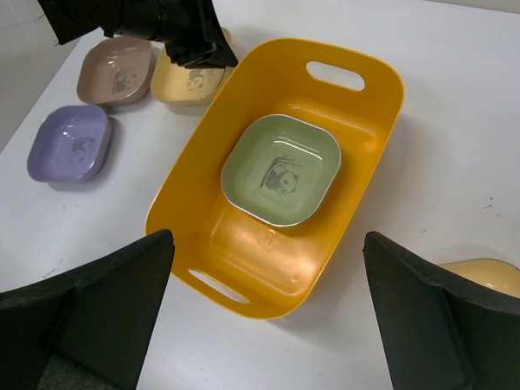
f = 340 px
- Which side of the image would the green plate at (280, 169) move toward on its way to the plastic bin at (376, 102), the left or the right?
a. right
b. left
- a
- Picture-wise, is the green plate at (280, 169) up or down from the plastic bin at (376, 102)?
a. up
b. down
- b
